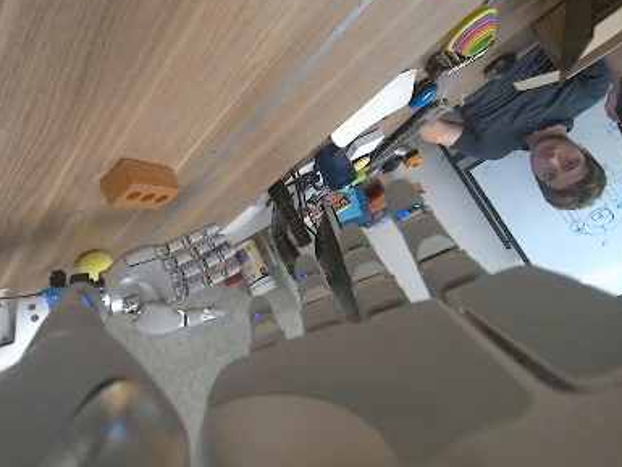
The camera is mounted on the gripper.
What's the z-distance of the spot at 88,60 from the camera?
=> about 28.3cm
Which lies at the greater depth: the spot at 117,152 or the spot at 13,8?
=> the spot at 117,152
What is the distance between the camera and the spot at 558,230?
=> about 197.2cm
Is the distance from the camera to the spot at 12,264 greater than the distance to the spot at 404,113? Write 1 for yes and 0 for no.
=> 0
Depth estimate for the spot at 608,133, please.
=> about 186.9cm
